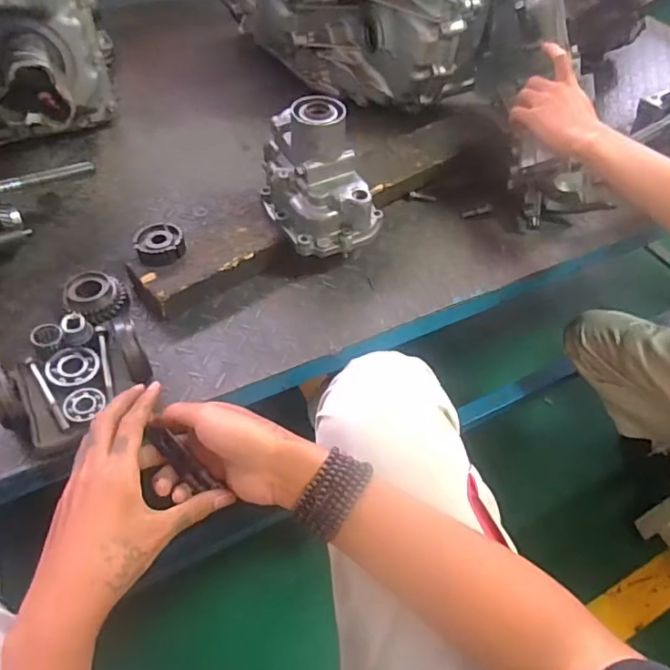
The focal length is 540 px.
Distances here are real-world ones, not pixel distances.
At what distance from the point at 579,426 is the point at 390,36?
1.00 m

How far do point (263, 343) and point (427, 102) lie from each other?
1.751ft

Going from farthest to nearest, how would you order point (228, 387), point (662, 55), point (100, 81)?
point (662, 55)
point (100, 81)
point (228, 387)

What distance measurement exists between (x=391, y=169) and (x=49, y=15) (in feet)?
1.63

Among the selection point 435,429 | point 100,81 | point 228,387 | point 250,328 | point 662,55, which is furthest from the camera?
point 662,55

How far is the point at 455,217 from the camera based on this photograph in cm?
80.4

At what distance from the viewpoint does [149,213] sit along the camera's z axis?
78.6cm

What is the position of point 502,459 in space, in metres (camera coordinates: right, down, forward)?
(0.387, 0.288, 1.254)

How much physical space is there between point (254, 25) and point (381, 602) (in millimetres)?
923

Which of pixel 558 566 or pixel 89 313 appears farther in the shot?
pixel 558 566

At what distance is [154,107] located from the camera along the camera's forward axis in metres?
0.98

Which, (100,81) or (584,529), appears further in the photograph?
(584,529)

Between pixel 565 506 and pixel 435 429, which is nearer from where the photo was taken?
pixel 435 429

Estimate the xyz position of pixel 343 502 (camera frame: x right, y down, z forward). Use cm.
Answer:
(0.7, 12.9, 41.6)

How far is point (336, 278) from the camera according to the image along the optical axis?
0.71 meters

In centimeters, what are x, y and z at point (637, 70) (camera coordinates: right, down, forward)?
(63.6, -55.5, 113.8)

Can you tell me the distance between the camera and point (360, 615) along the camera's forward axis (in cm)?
48.2

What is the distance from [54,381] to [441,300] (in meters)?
0.46

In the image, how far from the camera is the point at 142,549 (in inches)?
15.82

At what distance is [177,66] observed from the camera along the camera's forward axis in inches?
44.13

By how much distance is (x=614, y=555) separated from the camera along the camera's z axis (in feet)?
3.85

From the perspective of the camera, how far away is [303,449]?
1.411 feet

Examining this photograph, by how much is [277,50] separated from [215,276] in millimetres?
577
